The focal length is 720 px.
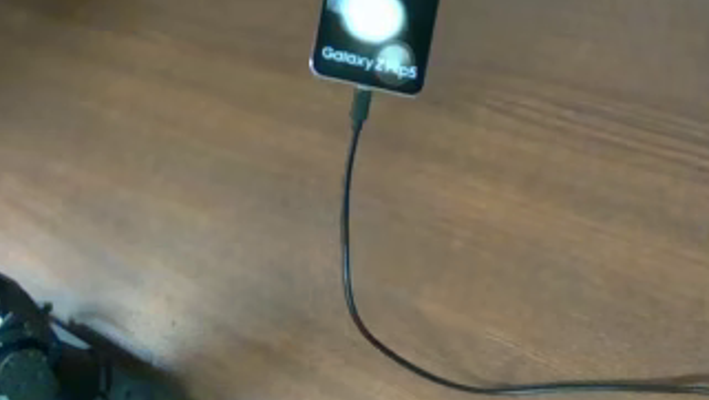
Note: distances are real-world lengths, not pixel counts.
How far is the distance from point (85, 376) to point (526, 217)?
37.2 centimetres

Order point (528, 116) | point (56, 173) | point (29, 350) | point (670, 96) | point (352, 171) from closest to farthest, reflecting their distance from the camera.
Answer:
point (29, 350)
point (670, 96)
point (528, 116)
point (352, 171)
point (56, 173)

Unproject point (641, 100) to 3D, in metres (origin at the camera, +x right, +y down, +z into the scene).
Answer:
(0.222, -0.077, 0.559)

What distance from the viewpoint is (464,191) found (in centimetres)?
58.0

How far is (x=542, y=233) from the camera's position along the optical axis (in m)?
0.540

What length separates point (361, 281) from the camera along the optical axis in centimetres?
57.9

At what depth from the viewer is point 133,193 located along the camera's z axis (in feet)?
2.372

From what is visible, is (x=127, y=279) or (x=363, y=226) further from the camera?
(x=127, y=279)

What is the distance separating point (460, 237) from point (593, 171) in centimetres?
11.1

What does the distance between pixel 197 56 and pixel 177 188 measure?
0.165 m

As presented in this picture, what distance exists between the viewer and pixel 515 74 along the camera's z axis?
61.3cm

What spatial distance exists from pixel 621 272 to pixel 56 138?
2.034ft

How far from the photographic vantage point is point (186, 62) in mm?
782

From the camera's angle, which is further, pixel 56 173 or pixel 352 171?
pixel 56 173

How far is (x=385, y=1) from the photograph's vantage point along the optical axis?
43.8 centimetres

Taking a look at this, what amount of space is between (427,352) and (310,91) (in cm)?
28.8

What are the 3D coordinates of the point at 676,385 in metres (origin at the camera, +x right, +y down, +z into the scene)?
(0.207, 0.119, 0.461)

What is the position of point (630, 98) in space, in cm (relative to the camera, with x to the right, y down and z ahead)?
(21.5, -7.9, 56.3)

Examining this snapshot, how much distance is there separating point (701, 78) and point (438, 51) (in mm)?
220

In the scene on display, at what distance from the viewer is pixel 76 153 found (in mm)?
784

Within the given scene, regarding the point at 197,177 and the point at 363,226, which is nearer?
the point at 363,226

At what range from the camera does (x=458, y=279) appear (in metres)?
0.549

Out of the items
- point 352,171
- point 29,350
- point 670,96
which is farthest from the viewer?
point 352,171
